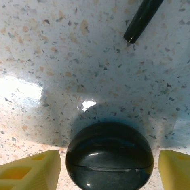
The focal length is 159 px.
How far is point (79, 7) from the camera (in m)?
0.065
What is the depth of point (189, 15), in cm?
6.5
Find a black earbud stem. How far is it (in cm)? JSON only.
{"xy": [142, 20], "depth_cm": 5.9}
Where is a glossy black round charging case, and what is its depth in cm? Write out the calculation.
Position in the image: (109, 157)
Opposite edges: (66, 158), (153, 158)
Size in pixels = 153 − 66 = 87 px
Real size ≈ 4.6 cm
Distance = focal length × real size / size in pixels = 159 × 4.6 / 87 = 8.4 cm
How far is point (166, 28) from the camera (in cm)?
6.8
